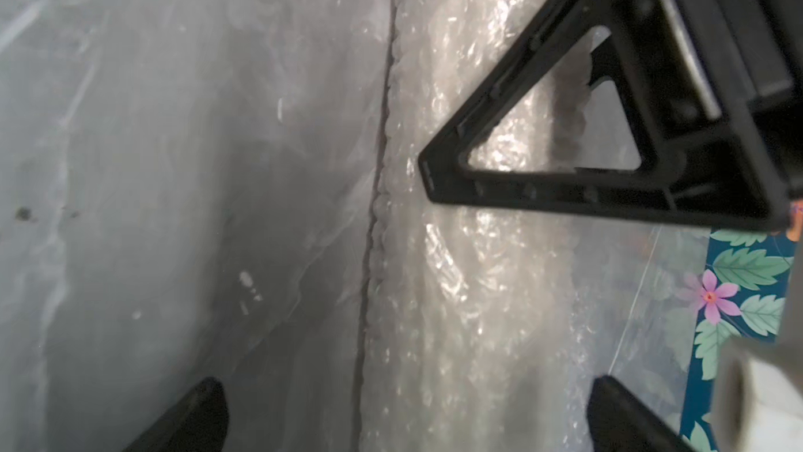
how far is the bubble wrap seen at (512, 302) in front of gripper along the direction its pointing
Approx. 3.1 centimetres.
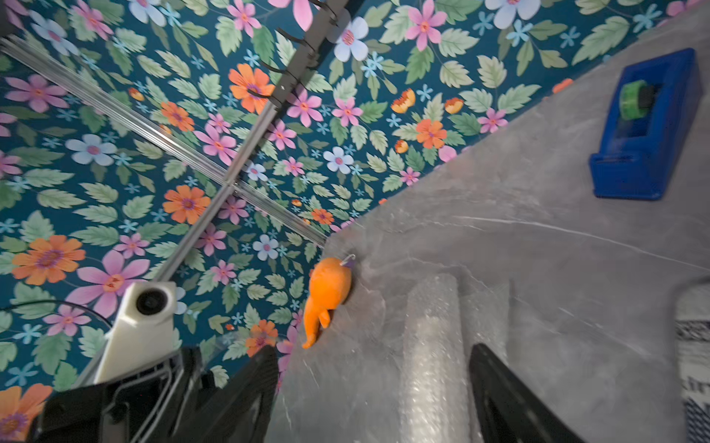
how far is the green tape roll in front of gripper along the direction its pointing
Approx. 24.2 centimetres.
